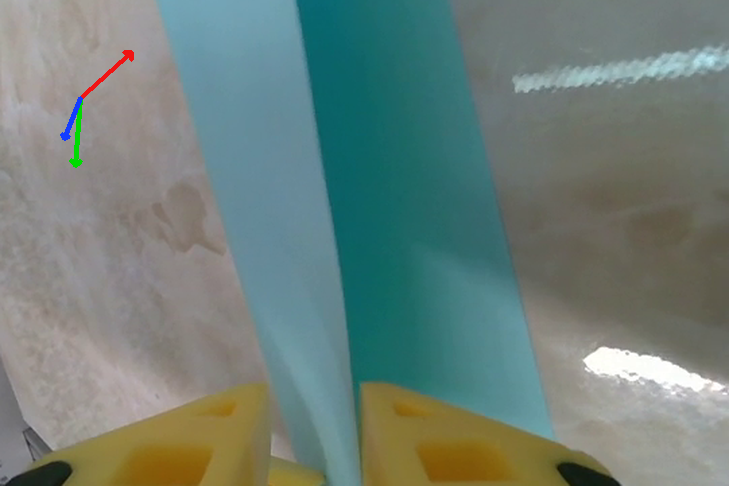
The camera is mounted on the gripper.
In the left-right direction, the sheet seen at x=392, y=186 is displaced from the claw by 0.02 m right.
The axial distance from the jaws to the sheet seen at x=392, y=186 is 0.04 m.
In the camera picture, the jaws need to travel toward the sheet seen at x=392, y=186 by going up.
